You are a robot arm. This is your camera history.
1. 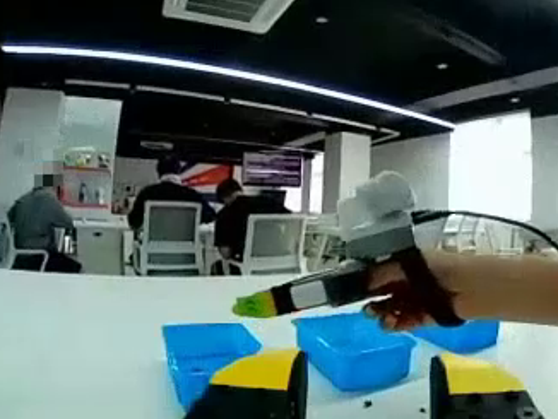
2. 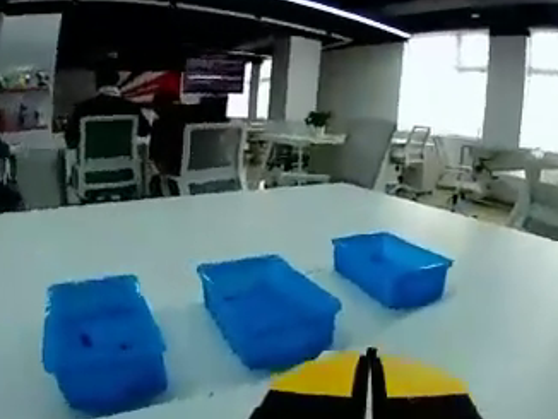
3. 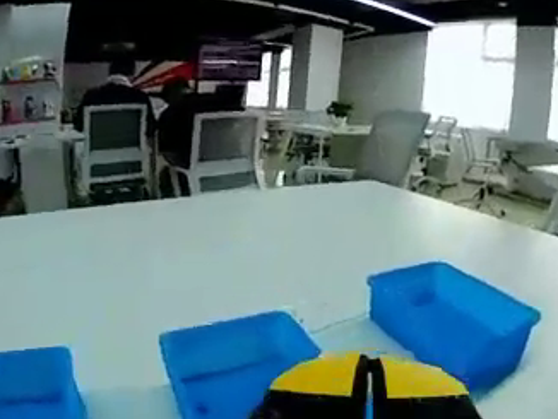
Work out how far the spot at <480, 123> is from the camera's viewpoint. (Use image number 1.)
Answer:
Along the camera's viewing axis, the spot at <480, 123> is 4.61 m out.
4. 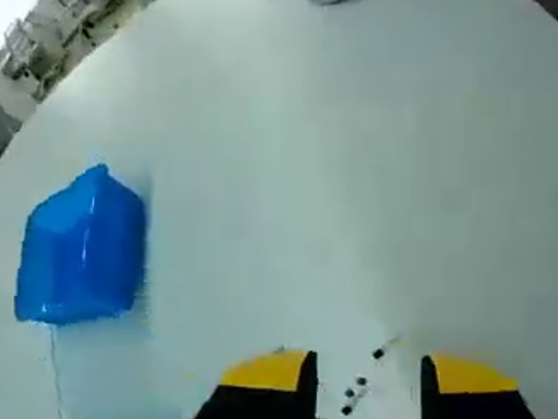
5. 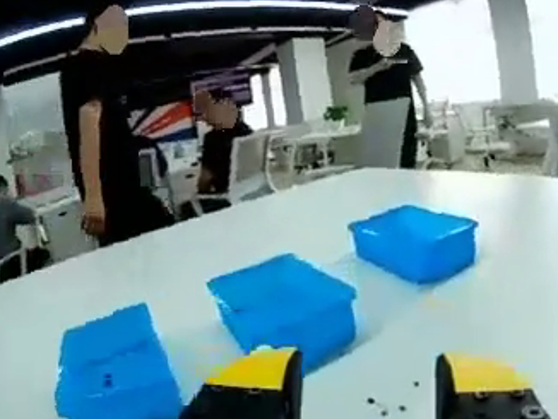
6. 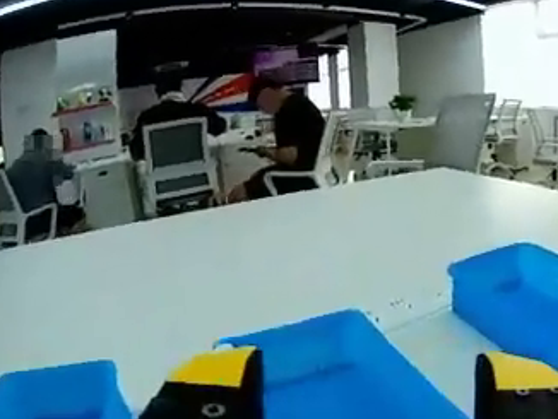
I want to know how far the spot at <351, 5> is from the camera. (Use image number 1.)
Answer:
In camera coordinates, the spot at <351, 5> has a depth of 2.68 m.
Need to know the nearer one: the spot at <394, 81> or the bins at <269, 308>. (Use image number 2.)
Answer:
Between the spot at <394, 81> and the bins at <269, 308>, the one more in the foreground is the bins at <269, 308>.
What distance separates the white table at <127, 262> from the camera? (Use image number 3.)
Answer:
From the lens, the white table at <127, 262> is about 0.55 m away.
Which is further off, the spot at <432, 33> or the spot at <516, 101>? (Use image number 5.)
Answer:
From the camera's viewpoint, the farther of the spot at <432, 33> and the spot at <516, 101> is the spot at <432, 33>.
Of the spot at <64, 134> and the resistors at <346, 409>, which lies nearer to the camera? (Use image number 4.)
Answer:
Between the spot at <64, 134> and the resistors at <346, 409>, the lens is nearest to the resistors at <346, 409>.
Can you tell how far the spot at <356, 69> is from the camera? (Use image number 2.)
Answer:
The camera sees the spot at <356, 69> at a depth of 5.30 m.
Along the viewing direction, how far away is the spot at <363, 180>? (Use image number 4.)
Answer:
The spot at <363, 180> is at a depth of 0.23 m.
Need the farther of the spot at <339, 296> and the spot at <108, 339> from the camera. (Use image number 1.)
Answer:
Looking at the spot at <339, 296> and the spot at <108, 339>, the one further back is the spot at <108, 339>.
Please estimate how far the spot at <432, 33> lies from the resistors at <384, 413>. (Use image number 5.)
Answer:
The actual distance between the spot at <432, 33> and the resistors at <384, 413> is close to 5.47 m.
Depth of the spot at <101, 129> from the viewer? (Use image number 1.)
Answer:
The z-distance from the camera to the spot at <101, 129> is 3.74 m.
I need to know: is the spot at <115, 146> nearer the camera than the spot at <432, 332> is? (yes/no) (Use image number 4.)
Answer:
no
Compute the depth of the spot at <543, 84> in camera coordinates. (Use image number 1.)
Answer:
The camera sees the spot at <543, 84> at a depth of 3.30 m.
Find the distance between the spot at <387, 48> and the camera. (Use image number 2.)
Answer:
The spot at <387, 48> appears at a camera distance of 4.94 m.
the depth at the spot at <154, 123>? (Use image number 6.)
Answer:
The spot at <154, 123> appears at a camera distance of 2.30 m.
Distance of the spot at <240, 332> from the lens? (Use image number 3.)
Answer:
The estimated depth of the spot at <240, 332> from the camera is 0.32 m.
